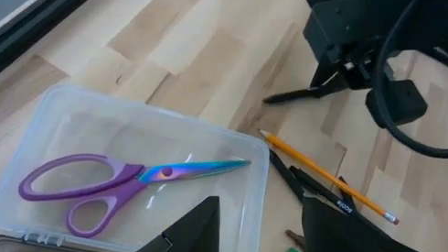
Is the gripper currently to the right of the orange pencil at [328, 177], so that it must move left? Yes or no?

no

Quick one: depth of the orange pencil at [328, 177], in inches?

~13 inches

What depth would a depth sensor at the camera report for the supply box at [241, 205], in inches?

~12 inches

